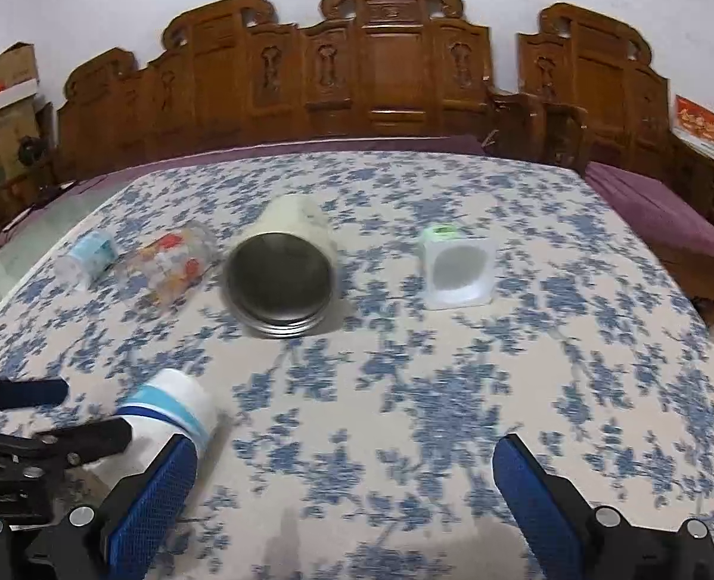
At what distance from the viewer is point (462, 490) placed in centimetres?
18.2

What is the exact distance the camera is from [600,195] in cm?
77.2

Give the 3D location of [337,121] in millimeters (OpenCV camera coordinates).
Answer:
(-67, -636, 1276)

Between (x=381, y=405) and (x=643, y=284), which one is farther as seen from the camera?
(x=643, y=284)

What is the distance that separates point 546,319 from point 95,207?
2.829ft

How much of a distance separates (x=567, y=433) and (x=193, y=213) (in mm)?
548

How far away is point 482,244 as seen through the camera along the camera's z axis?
28.7 cm

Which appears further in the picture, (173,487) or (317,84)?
(317,84)

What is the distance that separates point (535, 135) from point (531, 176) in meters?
0.179

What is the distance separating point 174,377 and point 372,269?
22.1 cm

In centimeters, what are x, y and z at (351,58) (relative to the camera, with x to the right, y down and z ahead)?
(-1.1, -87.0, 117.2)

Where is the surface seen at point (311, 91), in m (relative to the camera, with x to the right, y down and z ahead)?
(-0.164, -0.760, 1.244)

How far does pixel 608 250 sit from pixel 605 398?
0.261m

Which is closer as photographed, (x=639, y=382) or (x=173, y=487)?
(x=173, y=487)

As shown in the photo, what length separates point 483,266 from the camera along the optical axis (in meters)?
0.299

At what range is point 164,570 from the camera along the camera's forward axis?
14.0 cm

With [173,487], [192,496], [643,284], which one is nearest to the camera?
[173,487]

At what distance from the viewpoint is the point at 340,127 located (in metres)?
1.284

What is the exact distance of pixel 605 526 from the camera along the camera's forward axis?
5.7cm

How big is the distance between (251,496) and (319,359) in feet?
0.379

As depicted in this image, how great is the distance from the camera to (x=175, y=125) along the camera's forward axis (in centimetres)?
135.2

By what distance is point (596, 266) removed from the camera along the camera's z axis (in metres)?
0.364

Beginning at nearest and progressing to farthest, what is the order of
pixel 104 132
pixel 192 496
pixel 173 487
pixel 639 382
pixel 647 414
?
pixel 173 487 < pixel 192 496 < pixel 647 414 < pixel 639 382 < pixel 104 132
